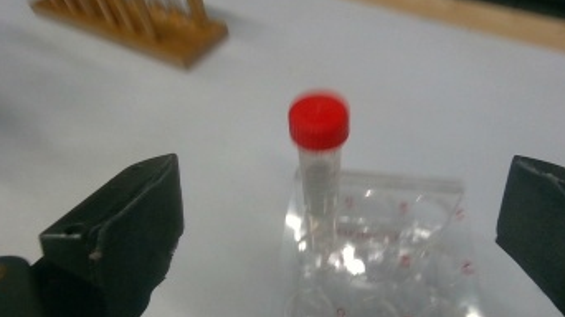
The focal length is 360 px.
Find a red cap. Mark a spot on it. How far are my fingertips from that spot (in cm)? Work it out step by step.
Where the fingertips would meet: pixel (331, 172), depth ≈ 11.2 cm
Red cap: pixel (319, 108), depth ≈ 12.1 cm
Ahead = object depth - fingertip depth = 12.1 - 11.2 = 0.9 cm
Right of the fingertips ≈ -0.3 cm
Down from the fingertips ≈ -2.1 cm
Straight-line distance = √(ahead² + right² + down²) = √(0.9² + (-0.3)² + (-2.1)²) = 2.3 cm
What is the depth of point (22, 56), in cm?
36.8
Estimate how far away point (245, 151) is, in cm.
27.6
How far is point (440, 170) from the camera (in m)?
0.257
